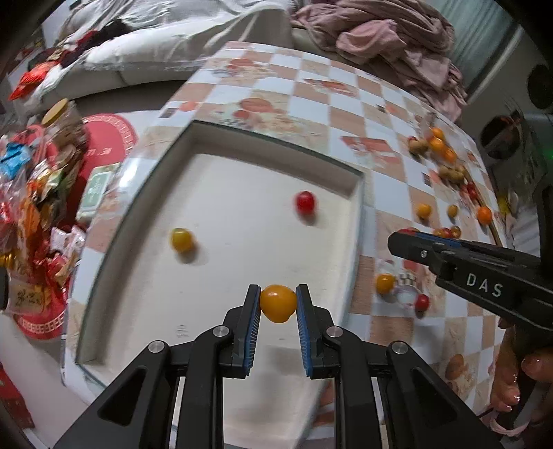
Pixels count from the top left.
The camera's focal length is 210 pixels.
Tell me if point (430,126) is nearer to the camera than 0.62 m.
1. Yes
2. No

1. Yes

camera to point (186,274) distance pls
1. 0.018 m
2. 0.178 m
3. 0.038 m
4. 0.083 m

2. 0.178 m

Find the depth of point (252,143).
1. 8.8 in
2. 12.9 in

1. 8.8 in

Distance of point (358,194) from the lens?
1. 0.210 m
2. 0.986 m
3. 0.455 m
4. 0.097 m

1. 0.210 m

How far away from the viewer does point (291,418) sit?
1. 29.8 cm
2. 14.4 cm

2. 14.4 cm

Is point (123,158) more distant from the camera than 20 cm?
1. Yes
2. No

1. Yes

